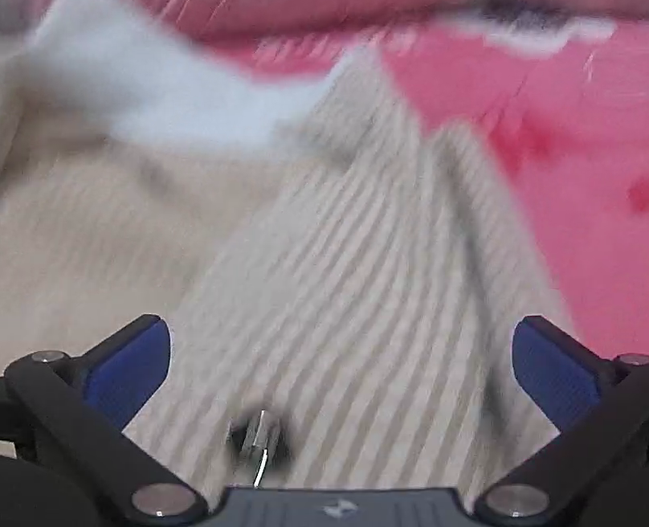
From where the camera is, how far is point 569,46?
0.612 metres

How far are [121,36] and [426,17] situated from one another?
1.223ft

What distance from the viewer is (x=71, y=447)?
0.224ft

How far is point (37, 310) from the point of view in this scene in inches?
12.85

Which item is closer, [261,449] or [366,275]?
[261,449]

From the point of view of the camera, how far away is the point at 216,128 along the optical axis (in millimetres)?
467

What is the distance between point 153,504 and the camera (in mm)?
61

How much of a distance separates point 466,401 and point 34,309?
0.819ft

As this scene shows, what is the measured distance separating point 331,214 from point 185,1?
38.3 cm

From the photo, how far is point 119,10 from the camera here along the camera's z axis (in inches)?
18.87

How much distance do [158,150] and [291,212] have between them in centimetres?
13.6

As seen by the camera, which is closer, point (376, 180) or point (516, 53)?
point (376, 180)

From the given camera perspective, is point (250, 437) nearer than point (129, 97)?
Yes

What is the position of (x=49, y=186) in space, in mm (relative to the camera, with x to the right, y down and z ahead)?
(-202, -52, 403)

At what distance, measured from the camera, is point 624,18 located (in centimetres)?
67.7

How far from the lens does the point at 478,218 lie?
328 mm

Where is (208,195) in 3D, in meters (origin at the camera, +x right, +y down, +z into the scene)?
(-0.079, -0.046, 0.401)
